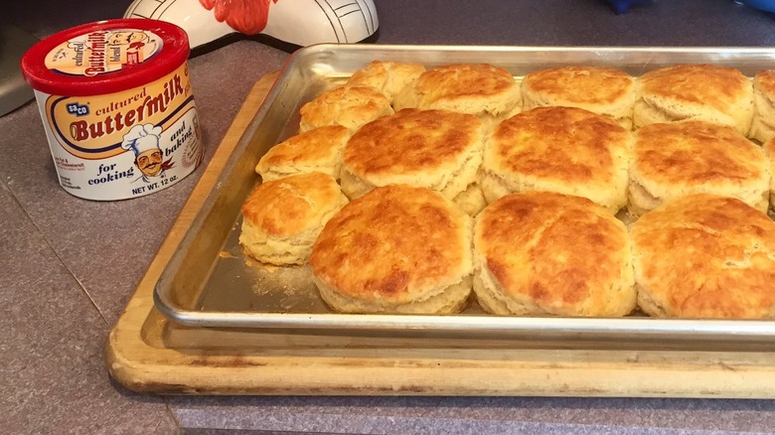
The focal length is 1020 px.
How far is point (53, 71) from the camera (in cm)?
60.9
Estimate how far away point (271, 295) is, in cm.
58.8
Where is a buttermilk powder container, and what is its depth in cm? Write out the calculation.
Location: (117, 106)
Endpoints: (83, 25), (149, 192)
Span in pixels = √((149 − 83)² + (192 − 25)²) = 180 px
Real span ≈ 11.0 cm
Distance from the camera = focal length × real span / span in pixels = 1020 × 11.0 / 180 = 62.3 cm
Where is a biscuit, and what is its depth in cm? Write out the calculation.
Location: (395, 254)
Endpoints: (310, 262), (469, 246)
Span in pixels = √((469 − 310)² + (262 − 246)²) = 160 px
Real span ≈ 8.8 cm
Distance from the camera = focal length × real span / span in pixels = 1020 × 8.8 / 160 = 56.1 cm
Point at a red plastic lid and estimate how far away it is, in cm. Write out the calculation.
Location: (104, 58)
Endpoints: (23, 72), (188, 42)
Span in pixels = √((188 − 23)² + (72 − 42)²) = 168 px
Real span ≈ 10.3 cm
Distance from the camera = focal length × real span / span in pixels = 1020 × 10.3 / 168 = 62.5 cm
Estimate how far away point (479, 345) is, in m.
0.536
